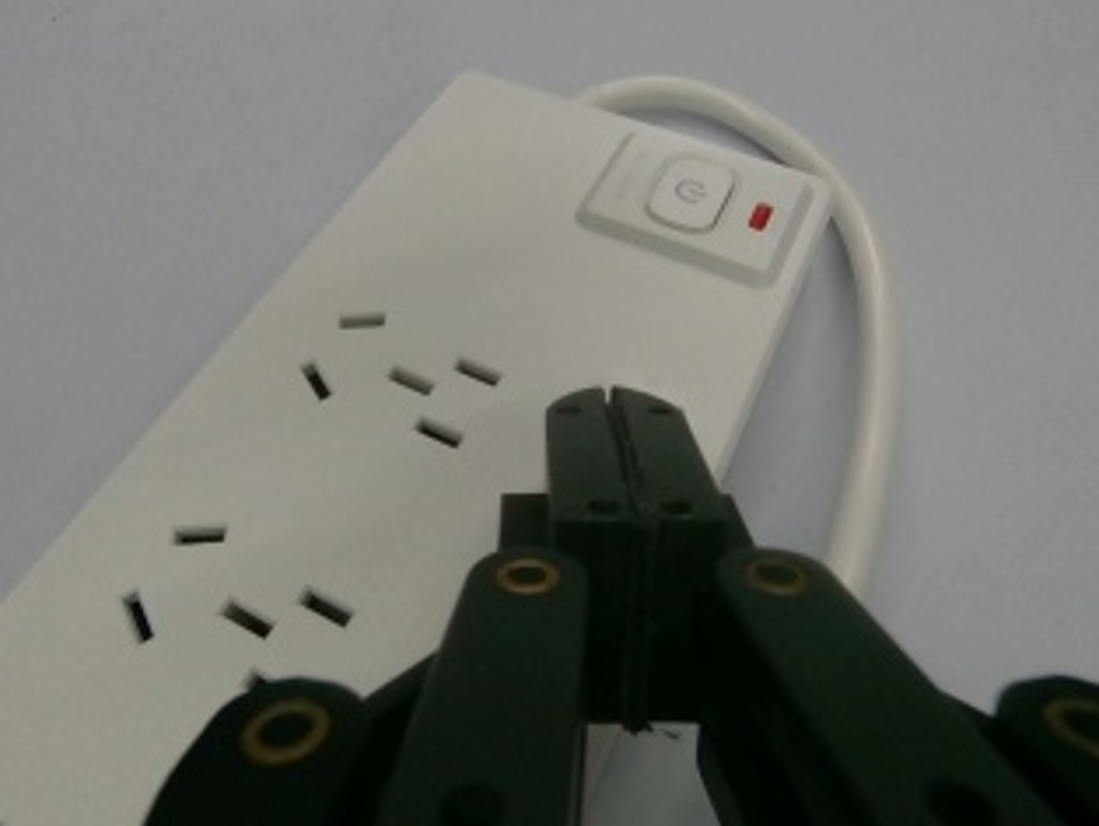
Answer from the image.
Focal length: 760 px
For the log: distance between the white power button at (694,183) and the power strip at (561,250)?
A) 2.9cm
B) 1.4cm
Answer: A)
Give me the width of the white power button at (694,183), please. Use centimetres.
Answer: 1.4cm
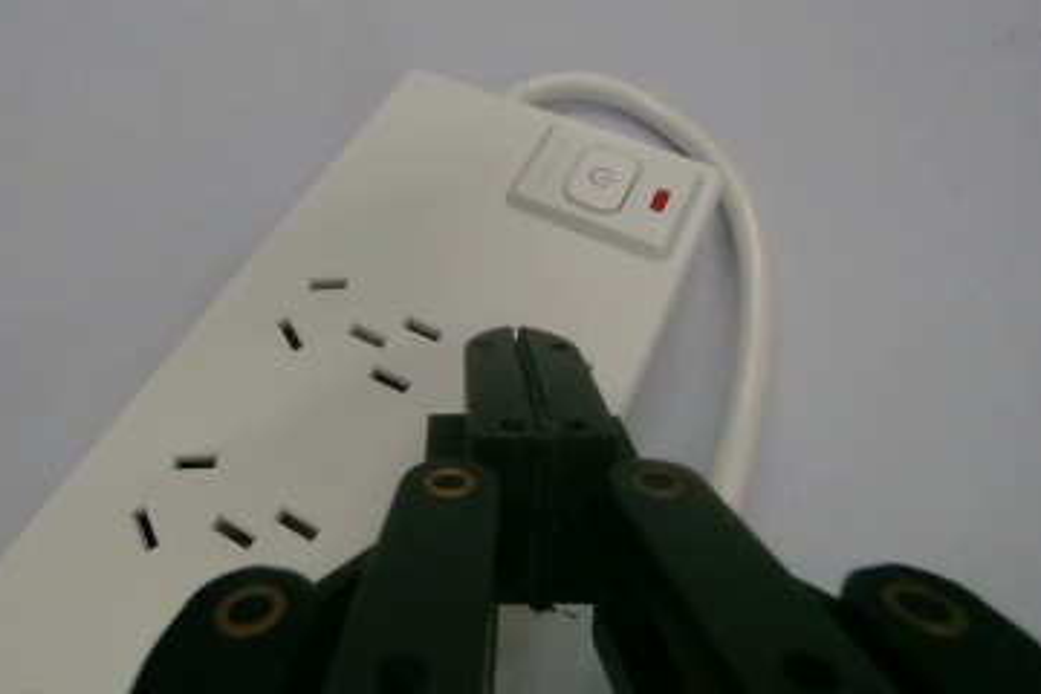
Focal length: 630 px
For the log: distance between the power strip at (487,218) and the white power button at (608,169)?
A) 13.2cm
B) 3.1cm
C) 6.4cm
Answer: B)
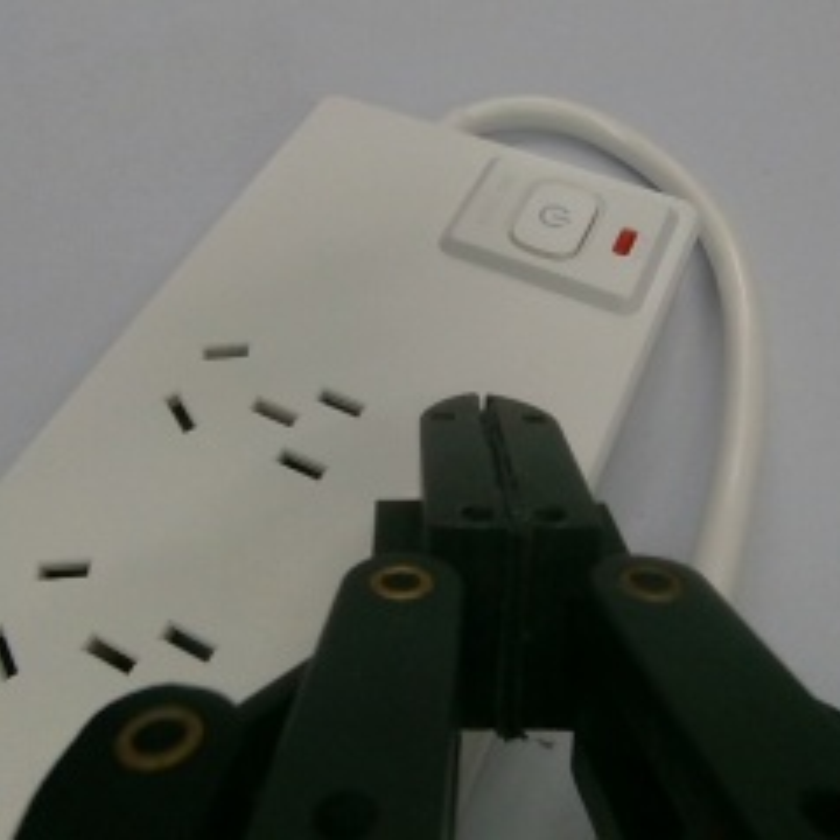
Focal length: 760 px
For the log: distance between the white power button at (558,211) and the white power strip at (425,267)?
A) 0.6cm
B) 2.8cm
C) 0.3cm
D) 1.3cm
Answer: B)
